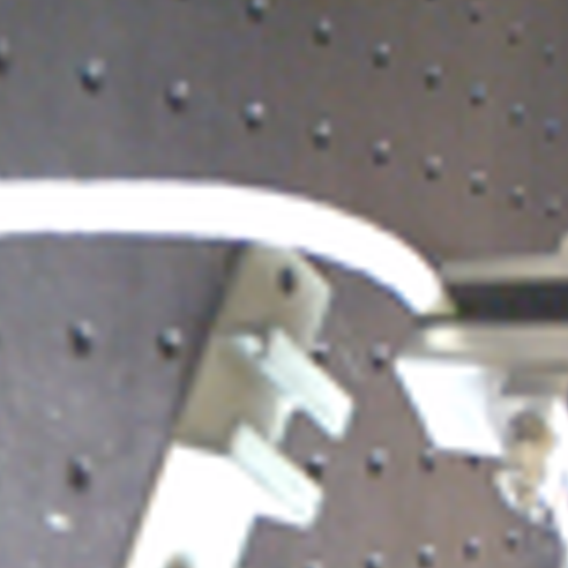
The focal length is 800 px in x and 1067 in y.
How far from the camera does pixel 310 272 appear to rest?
0.750ft

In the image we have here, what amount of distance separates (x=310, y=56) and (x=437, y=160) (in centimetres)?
5.9

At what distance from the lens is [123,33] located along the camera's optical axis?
199mm

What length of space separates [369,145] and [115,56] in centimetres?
8.8

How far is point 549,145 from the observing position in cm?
31.2

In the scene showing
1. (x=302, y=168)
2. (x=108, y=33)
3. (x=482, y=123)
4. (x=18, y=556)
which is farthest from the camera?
(x=482, y=123)

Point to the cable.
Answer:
(63, 220)

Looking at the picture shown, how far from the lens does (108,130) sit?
0.196 meters

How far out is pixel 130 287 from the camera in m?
0.197

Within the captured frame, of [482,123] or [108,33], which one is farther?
[482,123]

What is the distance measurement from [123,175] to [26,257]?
0.030m

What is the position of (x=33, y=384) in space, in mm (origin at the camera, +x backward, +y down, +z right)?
(-180, 17, -59)

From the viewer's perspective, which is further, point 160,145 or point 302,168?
point 302,168

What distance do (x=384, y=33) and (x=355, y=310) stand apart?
0.232 ft

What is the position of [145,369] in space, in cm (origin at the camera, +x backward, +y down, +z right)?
(-19.9, 1.6, -3.5)

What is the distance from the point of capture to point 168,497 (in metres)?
0.198

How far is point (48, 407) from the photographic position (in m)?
0.182

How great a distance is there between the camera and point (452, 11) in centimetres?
27.9
